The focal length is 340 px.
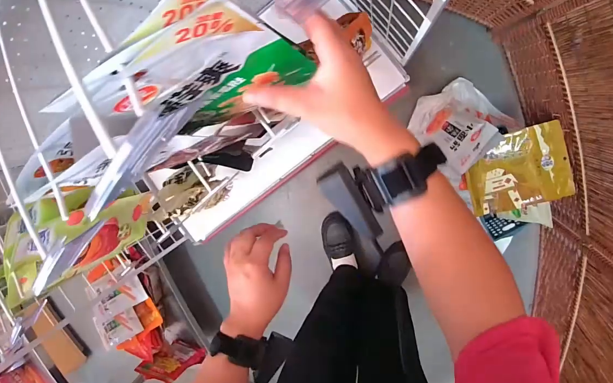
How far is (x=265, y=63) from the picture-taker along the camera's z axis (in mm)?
238

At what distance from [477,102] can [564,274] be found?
1.713 ft

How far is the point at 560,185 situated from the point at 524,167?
0.328 feet

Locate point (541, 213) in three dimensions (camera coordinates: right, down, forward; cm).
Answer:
(55.4, 6.2, 65.1)

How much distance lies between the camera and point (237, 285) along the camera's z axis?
1.210 ft

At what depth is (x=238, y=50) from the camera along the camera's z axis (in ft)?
0.665

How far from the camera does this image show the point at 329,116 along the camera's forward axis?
24.8cm

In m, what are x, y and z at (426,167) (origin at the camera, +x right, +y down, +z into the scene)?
(0.093, -0.018, 0.248)

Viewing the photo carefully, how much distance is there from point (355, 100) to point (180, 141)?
0.152 m

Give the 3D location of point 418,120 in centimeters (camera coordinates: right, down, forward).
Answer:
(29.0, -18.0, 82.1)

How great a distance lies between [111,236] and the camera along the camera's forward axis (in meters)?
0.388

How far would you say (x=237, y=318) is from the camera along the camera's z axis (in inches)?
14.28

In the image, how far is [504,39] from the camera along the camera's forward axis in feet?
2.230

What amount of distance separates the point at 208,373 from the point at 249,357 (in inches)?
2.08

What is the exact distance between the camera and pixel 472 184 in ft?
2.393

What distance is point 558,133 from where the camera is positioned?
569 mm
